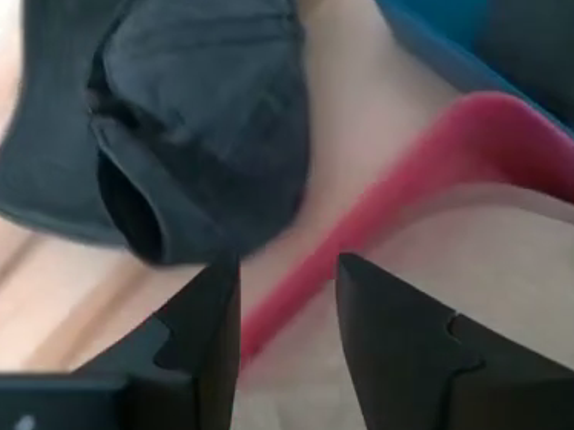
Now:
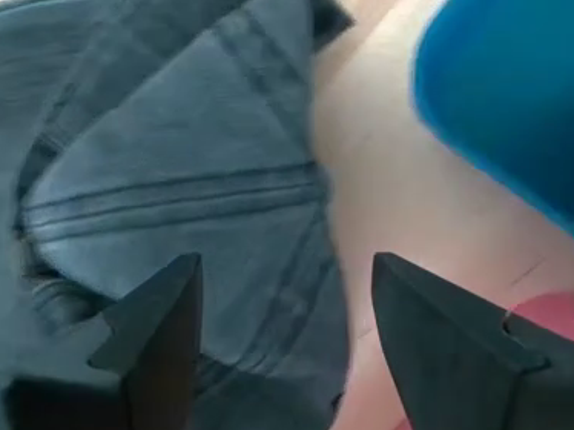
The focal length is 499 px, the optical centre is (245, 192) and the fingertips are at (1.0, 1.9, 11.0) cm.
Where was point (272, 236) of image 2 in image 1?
[264, 58]
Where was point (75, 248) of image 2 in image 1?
[136, 67]
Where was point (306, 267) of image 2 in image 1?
[284, 82]
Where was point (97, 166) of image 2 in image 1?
[160, 12]
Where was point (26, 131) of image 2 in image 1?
[106, 19]
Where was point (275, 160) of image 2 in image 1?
[271, 9]
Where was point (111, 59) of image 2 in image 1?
out of view
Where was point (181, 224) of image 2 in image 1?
[207, 46]
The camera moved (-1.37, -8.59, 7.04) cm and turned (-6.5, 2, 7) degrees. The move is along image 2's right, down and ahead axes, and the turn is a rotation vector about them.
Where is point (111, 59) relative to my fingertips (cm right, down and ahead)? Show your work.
In image 1: out of view, so can't triangulate
Estimated depth ≈ 15.5 cm
Right of the camera = (x - centre x) * depth / focal length = (111 - 245) * 15.5 / 499 = -4.2 cm
Down from the camera = (y - centre y) * depth / focal length = (59 - 192) * 15.5 / 499 = -4.1 cm
Offset = (right, down, depth) - fingertips = (-4.2, -4.1, 15.5) - (1.0, 1.9, 11.0) = (-5.2, -6.0, 4.5) cm
Between the fingers? no
